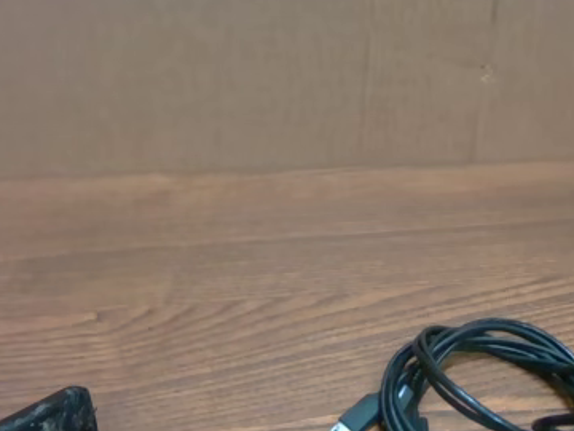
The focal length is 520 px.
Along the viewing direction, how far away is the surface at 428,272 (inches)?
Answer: 16.8 in
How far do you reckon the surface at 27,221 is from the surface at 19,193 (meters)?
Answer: 0.068 m
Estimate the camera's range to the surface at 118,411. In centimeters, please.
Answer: 31.3 cm
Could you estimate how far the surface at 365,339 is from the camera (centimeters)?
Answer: 35.8 cm
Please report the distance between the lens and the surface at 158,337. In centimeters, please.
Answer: 36.8 cm
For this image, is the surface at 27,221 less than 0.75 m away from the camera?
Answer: yep
